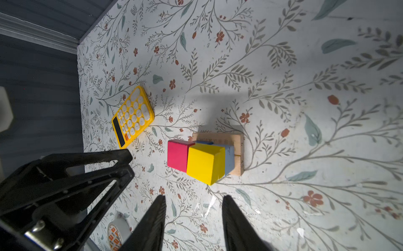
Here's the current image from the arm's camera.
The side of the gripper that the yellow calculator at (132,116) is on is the left.
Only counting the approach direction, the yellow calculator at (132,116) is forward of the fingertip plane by 22.8cm.
